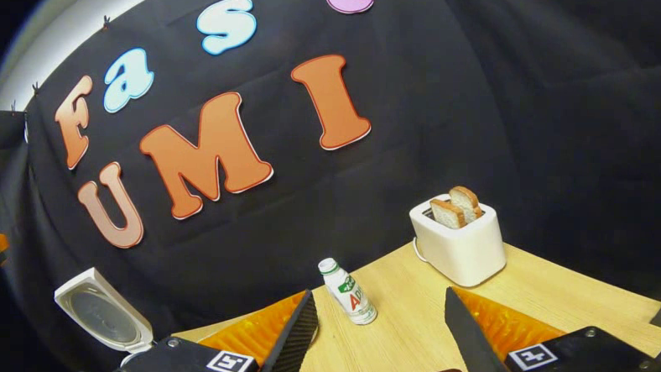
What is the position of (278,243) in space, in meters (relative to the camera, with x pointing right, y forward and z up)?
(-0.172, 0.848, -0.209)

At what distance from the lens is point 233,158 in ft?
2.56

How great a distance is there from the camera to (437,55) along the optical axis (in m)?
0.81

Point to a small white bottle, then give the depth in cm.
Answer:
[349,291], 49.4 cm

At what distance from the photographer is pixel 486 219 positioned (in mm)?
424

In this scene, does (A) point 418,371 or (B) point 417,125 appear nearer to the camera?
(A) point 418,371

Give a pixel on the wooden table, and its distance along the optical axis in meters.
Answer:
[574, 296], 0.273 meters

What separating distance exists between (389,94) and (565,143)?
0.63m

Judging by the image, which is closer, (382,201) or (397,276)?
(397,276)

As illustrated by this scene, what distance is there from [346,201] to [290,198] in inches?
7.00

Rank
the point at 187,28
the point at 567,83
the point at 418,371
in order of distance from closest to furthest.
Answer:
the point at 418,371
the point at 567,83
the point at 187,28

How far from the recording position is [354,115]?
811 millimetres

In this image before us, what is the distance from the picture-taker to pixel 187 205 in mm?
785

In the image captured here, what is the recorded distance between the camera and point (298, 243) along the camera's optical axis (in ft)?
2.81

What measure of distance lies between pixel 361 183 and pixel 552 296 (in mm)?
652

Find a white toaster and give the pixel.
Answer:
(460, 249)

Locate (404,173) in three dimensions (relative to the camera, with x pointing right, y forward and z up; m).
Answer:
(0.245, 0.868, 0.047)

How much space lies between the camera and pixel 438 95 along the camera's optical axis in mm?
836

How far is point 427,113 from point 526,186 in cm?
53.8

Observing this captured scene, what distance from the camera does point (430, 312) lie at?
456 millimetres
